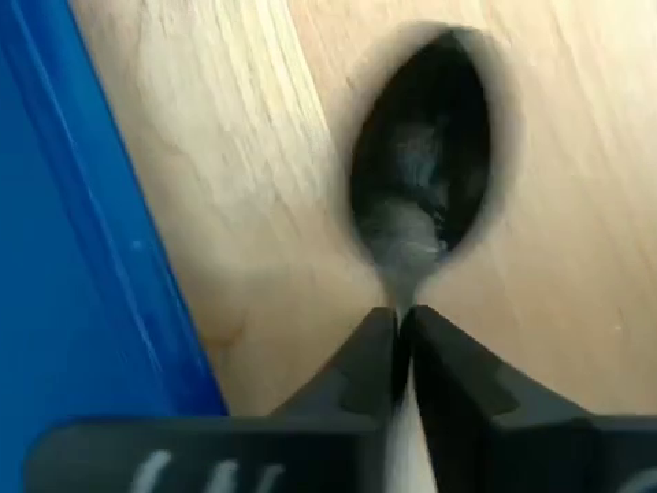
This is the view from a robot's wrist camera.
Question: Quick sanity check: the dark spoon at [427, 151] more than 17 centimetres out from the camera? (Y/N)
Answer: N.

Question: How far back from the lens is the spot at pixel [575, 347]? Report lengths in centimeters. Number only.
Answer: 9

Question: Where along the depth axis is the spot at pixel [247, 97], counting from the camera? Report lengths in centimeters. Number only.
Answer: 9

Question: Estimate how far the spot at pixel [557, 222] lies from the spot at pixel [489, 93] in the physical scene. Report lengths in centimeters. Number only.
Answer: 3

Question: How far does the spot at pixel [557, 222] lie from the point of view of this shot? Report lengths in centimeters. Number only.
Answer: 8

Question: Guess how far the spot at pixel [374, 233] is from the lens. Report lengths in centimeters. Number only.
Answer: 8

